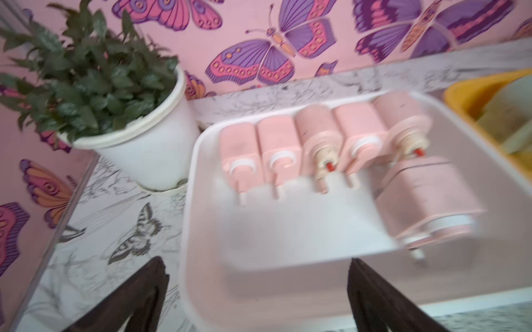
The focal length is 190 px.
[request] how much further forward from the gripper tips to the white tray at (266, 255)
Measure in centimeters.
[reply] 10.3 centimeters along the approach axis.
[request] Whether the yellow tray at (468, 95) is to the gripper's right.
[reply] Yes
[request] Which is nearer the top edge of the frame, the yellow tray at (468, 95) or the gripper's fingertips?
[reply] The yellow tray at (468, 95) is nearer the top of the frame than the gripper's fingertips.
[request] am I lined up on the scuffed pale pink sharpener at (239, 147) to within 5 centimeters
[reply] Yes
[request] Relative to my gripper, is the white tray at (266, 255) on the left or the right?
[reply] Confirmed: right.
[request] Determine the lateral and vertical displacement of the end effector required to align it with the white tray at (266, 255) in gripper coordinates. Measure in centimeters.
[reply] The alignment correction needed for the white tray at (266, 255) in the gripper's own frame is 1.3 centimeters right and 12.2 centimeters down.
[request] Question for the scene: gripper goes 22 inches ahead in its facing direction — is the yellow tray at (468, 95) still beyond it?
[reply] No
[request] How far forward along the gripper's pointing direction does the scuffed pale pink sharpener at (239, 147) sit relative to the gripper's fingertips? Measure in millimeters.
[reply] That'd be 170 millimeters.
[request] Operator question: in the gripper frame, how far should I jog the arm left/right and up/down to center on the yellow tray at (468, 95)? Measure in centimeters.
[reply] The gripper should go 31.9 centimeters right and 4.6 centimeters up.
